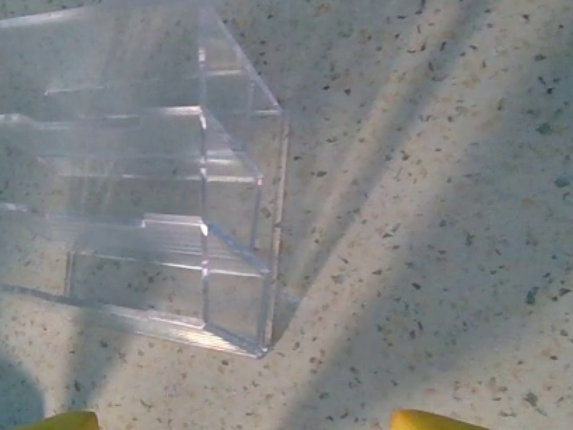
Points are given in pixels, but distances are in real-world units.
The spot at (411, 404) and the spot at (28, 254) are 8 inches apart.
The range from the camera to the spot at (28, 254) is 10 inches.
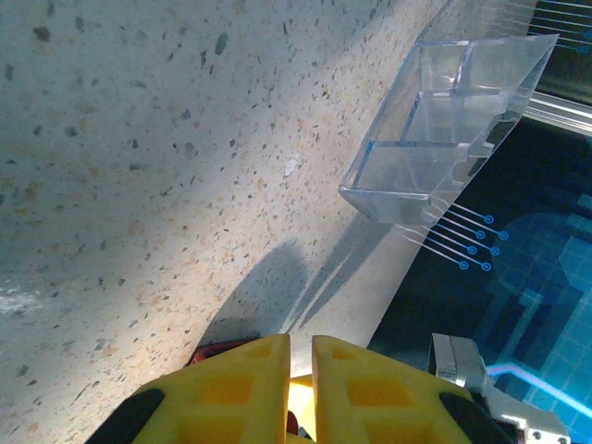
The spot at (37, 279) and the spot at (199, 252) are 2 inches apart.
The range from the camera to the spot at (199, 252) is 5 inches.
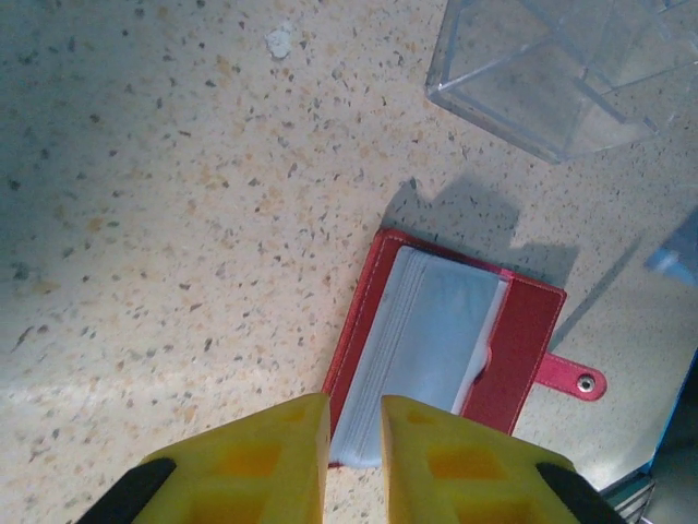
The spot at (409, 340) and the spot at (81, 423) are 5 inches apart.
The range from the camera to the spot at (29, 464) is 5 inches.
